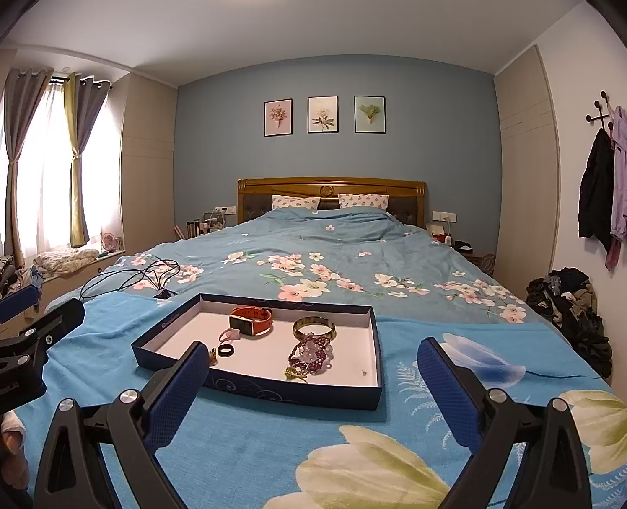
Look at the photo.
true distance the spot at pixel (496, 306) to the shallow dark blue box at pixel (298, 394): 0.7 m.
lens-to-spot at pixel (291, 168) distance: 2.4 m.
true distance the spot at pixel (148, 104) to the spot at pixel (125, 160): 0.7 m.
the spot at pixel (456, 230) distance from lens: 2.3 m.
